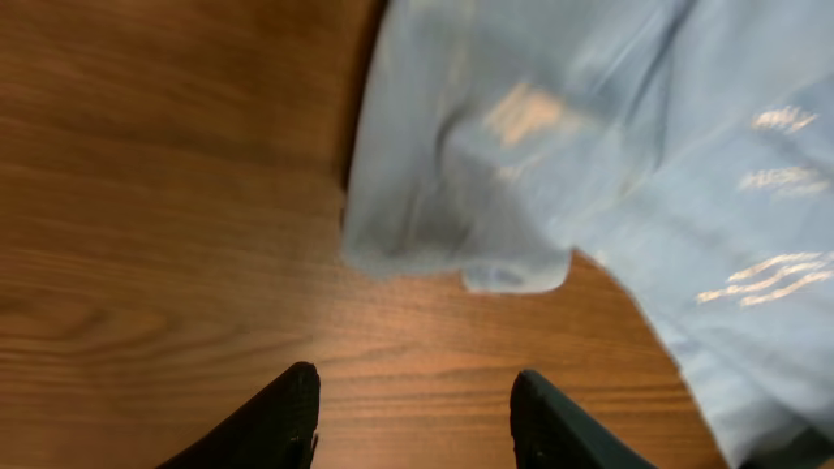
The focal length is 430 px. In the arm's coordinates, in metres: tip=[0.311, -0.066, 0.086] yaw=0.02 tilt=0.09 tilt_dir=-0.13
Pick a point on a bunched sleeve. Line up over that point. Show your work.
Bunched sleeve: at (456, 235)
Spot straight below the gripper: (398, 218)
Error right in the image: about 0.025 m
Error up in the image: about -0.007 m
Image right, in the arm's axes = (cos(yaw), sin(yaw)) = (cos(0.02), sin(0.02)) = (1.000, 0.020)
Image up, in the arm's axes = (-sin(yaw), cos(yaw)) = (-0.020, 1.000)
Move = error right * image right + error up * image up = 0.025 * (1.000, 0.020) + (-0.007) * (-0.020, 1.000) = (0.025, -0.007) m
Target = tip + move = (0.311, -0.066) + (0.025, -0.007) = (0.336, -0.073) m
Distance to move = sqrt(0.025^2 + (-0.007)^2) = 0.026 m
Lined up to begin with (within 0.02 m)? 0.026 >= 0.02, so no
